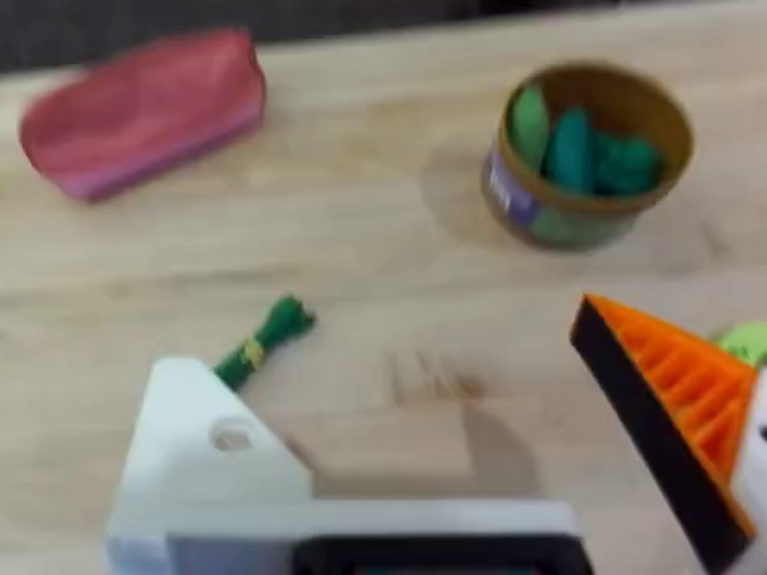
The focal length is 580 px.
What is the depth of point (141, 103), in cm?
53.6
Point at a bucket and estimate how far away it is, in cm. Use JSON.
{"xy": [568, 221], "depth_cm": 43.8}
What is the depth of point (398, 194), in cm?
55.0
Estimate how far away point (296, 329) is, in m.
0.491
